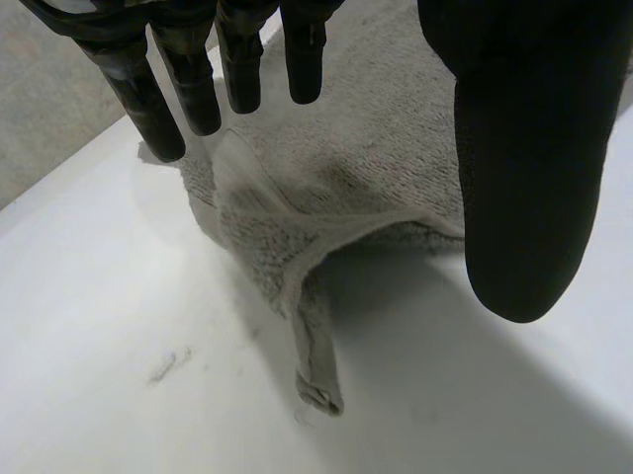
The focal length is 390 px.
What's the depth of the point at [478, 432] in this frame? approx. 120 mm
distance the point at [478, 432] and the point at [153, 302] approx. 194 mm
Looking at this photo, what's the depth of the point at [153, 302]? approx. 240 mm
